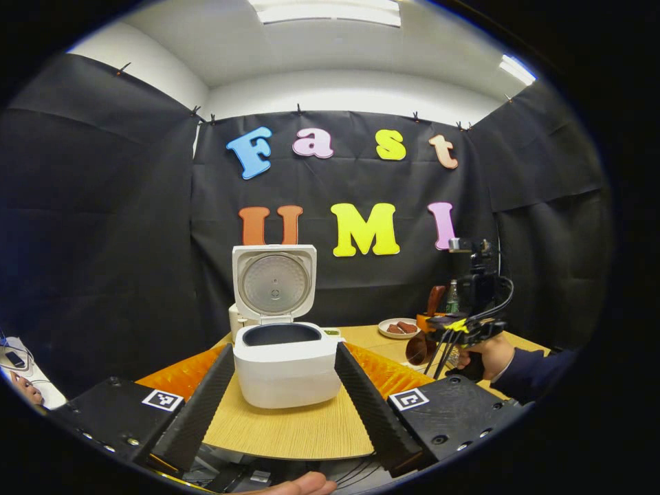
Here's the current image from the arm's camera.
the open rice cooker near (286, 357) range from camera: 310 millimeters
the spot at (469, 194) distance from the open rice cooker near (286, 357): 1373 millimeters
depth to the spot at (469, 194): 1122 millimeters
measured depth of the spot at (355, 185): 1108 millimeters
